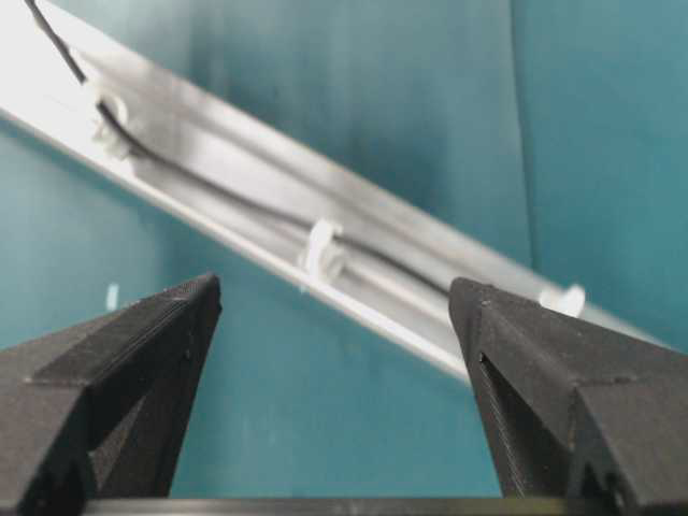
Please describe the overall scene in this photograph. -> Two dark gripper fingers reach in from the lower corners above a teal surface. A pale, channel-like strip runs diagonally across the view, with a dark cable lying along it and small white clip-like pieces attached at intervals.
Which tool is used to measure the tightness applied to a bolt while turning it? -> A torque wrench.
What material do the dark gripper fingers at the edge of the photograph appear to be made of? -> They appear to be made of black plastic or a similar synthetic material.
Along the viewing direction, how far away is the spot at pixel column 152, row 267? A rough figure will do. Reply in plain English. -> The spot at pixel column 152, row 267 has a depth from the camera of 14 inches.
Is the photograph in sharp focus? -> No, the image is somewhat soft and blurry.
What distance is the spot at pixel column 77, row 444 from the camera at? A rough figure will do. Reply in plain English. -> The spot at pixel column 77, row 444 sits 4 inches from the camera.
